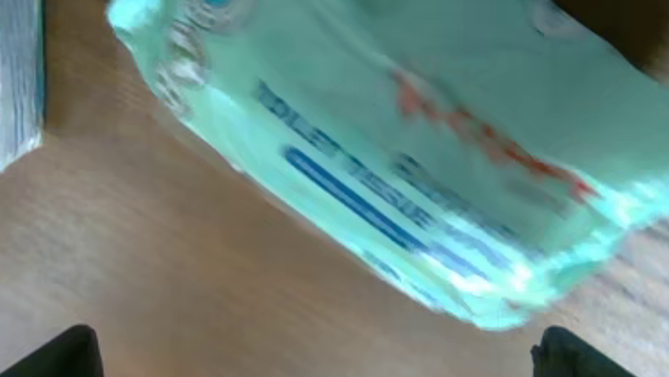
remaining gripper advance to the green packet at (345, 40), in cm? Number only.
3.4
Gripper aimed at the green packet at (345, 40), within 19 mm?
no
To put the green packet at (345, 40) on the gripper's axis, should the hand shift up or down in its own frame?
up
